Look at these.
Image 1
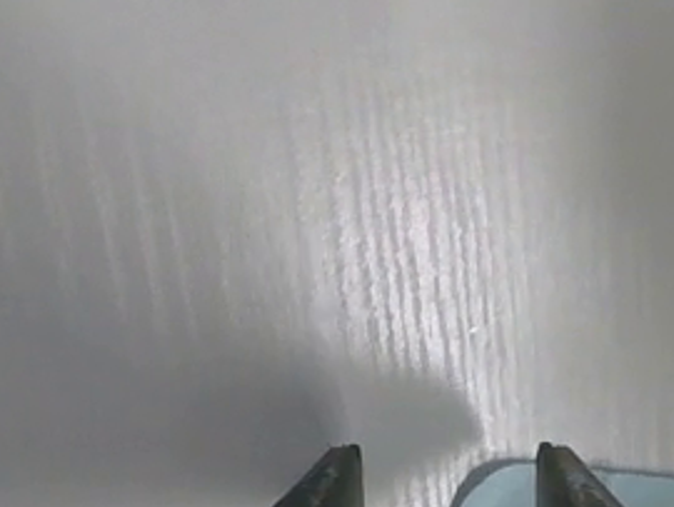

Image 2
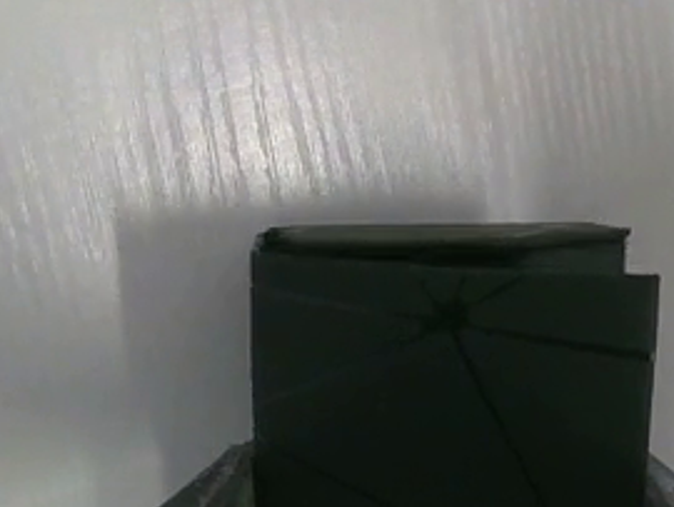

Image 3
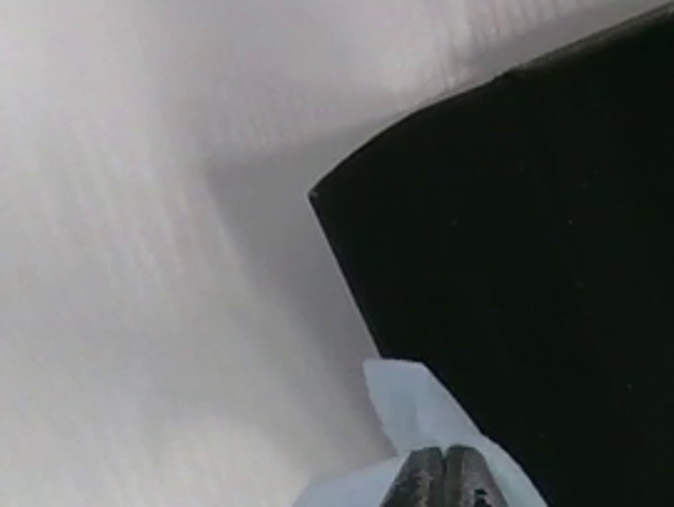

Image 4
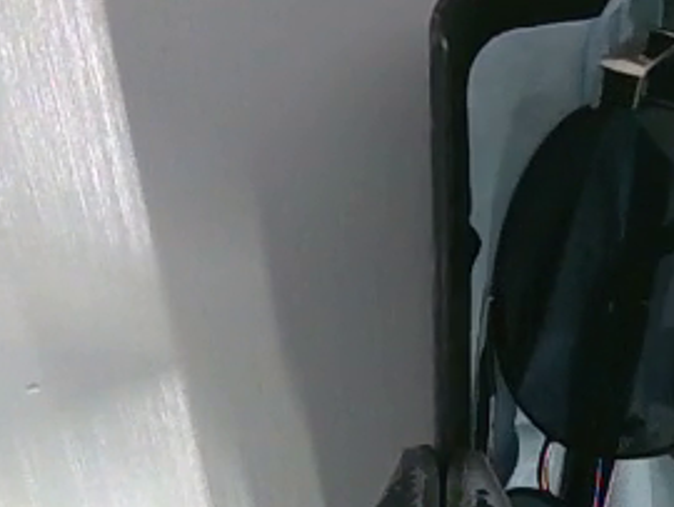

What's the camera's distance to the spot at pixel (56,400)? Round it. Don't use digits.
fifteen centimetres
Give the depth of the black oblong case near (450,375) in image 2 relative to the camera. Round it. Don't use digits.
thirteen centimetres
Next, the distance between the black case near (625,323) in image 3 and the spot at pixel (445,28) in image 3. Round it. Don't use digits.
eight centimetres
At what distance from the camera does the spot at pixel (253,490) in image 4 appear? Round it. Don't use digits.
seventeen centimetres
